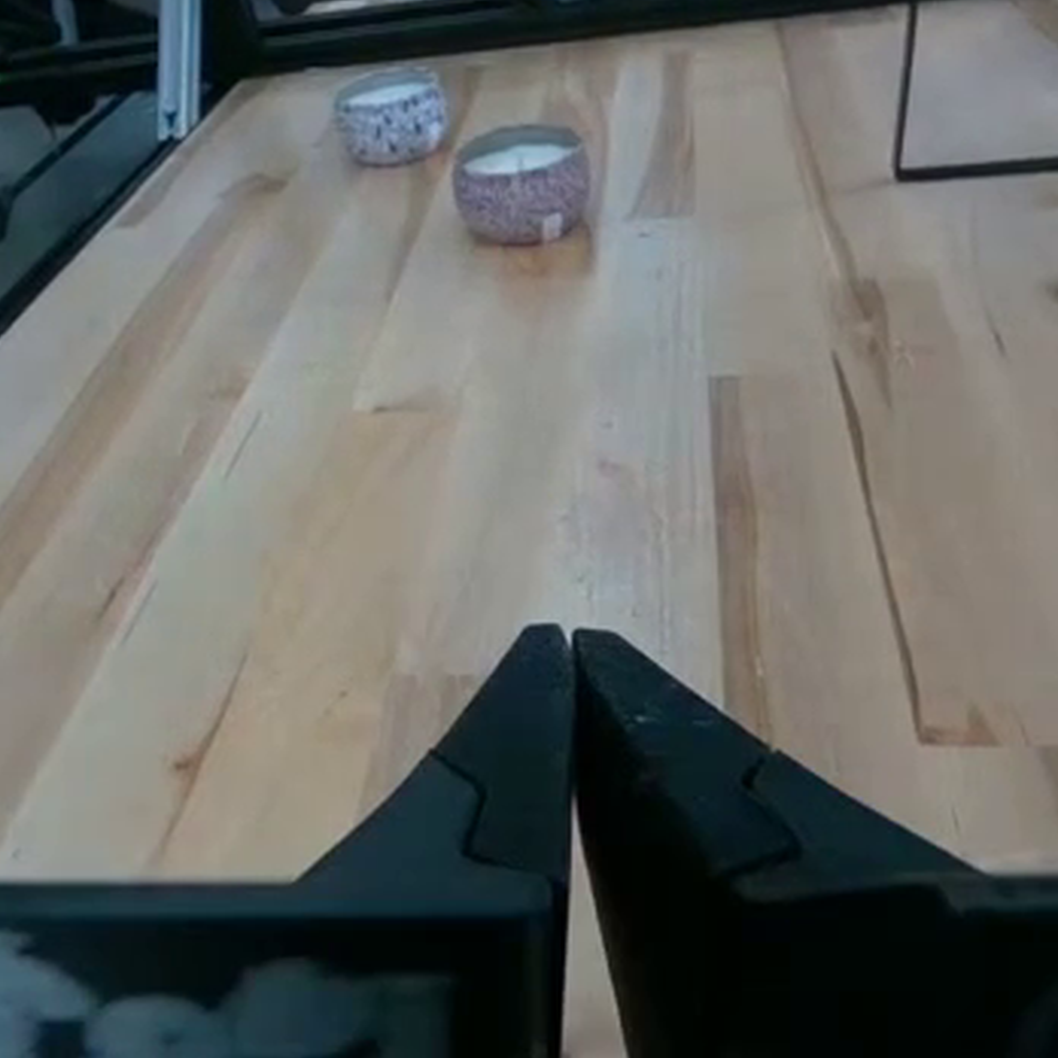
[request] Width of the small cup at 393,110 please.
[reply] approx. 2.4 in
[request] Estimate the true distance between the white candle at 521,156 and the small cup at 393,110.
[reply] approx. 4.7 in
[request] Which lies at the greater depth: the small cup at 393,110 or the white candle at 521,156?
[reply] the small cup
